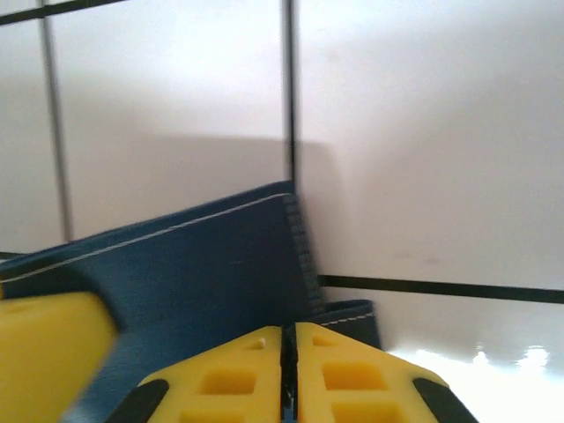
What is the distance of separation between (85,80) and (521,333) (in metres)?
0.172

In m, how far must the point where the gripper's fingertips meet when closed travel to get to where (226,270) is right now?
0.026

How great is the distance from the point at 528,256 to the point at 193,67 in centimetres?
11.9

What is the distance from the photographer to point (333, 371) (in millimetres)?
71

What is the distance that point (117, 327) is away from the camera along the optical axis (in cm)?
9.7

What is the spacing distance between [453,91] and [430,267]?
0.168ft

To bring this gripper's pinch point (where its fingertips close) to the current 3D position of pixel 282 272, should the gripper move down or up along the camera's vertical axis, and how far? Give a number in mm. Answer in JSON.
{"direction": "up", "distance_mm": 18}

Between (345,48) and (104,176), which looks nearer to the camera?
(345,48)

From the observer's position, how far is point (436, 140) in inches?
3.91

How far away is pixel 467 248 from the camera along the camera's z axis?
10.1cm

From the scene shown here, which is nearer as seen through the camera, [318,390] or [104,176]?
[318,390]

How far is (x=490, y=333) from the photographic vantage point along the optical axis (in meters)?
0.102

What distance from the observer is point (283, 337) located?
0.279 ft

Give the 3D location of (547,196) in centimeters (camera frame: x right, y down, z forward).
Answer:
(7.2, -0.5, 9.3)

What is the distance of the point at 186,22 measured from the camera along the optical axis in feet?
0.386

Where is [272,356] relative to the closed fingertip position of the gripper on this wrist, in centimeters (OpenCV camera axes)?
(-0.4, -0.5, -2.1)

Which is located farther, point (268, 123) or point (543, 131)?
point (268, 123)

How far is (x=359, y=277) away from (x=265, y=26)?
0.279 ft

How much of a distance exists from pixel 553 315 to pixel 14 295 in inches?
5.63

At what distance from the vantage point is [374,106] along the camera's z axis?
0.103 metres

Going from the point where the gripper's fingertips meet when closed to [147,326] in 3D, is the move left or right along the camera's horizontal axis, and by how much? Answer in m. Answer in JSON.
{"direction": "left", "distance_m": 0.041}

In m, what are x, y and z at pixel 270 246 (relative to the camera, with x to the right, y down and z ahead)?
(-0.003, 0.009, 0.101)

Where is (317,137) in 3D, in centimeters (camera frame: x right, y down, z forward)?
(1.1, -2.5, 11.0)

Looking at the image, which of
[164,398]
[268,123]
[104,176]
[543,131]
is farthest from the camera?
[104,176]

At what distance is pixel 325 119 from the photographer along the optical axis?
0.354 feet

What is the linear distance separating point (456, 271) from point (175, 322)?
8.4 cm

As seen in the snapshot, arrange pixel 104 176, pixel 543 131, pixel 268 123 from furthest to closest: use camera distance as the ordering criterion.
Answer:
pixel 104 176, pixel 268 123, pixel 543 131
